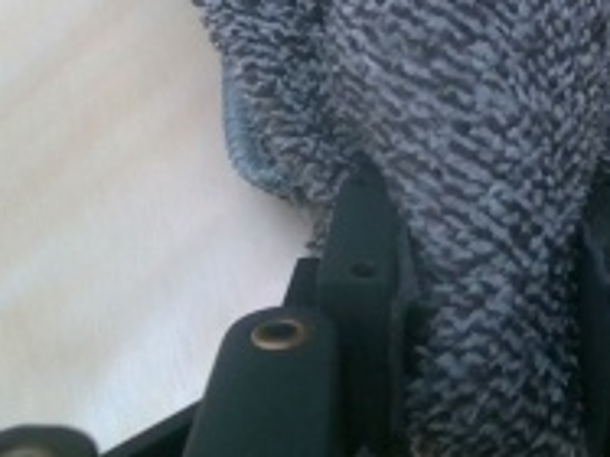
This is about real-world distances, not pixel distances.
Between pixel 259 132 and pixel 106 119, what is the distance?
52mm

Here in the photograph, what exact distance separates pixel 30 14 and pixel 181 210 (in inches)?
2.17

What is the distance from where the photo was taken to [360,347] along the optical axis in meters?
0.07

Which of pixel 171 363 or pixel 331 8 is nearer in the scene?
pixel 331 8

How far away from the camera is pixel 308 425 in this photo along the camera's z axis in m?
0.06

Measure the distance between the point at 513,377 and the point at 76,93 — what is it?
4.22 inches

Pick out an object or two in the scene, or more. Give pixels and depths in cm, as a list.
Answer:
- grey terry cloth [487,31]: 8.0 cm

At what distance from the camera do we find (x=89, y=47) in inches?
5.94

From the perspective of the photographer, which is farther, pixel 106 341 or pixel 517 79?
pixel 106 341

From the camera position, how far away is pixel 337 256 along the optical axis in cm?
7.9

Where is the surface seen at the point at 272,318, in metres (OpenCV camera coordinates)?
(-0.003, 0.009, 0.074)

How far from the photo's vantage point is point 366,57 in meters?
0.08

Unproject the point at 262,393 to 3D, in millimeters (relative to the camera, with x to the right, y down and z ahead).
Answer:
(-3, 14, 64)

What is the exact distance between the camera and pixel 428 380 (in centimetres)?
8.2

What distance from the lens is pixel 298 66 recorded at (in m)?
0.10

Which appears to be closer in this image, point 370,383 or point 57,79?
point 370,383

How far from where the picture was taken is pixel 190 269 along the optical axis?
0.450 feet

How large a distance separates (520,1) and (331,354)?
0.05 m
